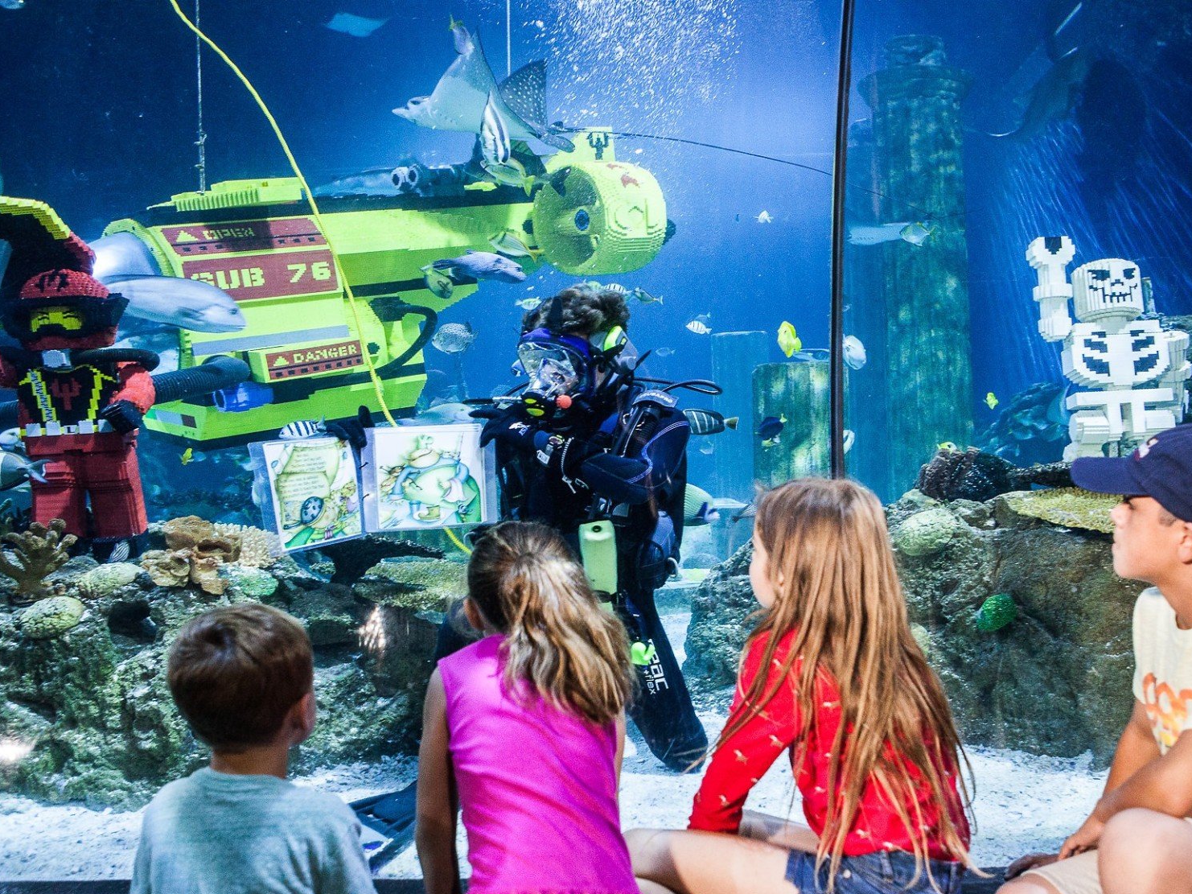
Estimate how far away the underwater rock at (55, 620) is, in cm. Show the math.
Edge pixels: (18, 626), (84, 607)
Actual size ≈ 31.2 cm
Size in the image = sqrt((84 - 18)^2 + (626 - 607)^2) = 69 px
Focal length ≈ 800 px
Depth = focal length * actual size / size in the image = 800 * 31.2 / 69 = 361.7 cm
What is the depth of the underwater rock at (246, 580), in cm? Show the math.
Edge pixels: (226, 582), (278, 582)
Actual size ≈ 25.9 cm
Size in the image = 278 - 226 = 52 px
Depth = focal length * actual size / size in the image = 800 * 25.9 / 52 = 398.5 cm
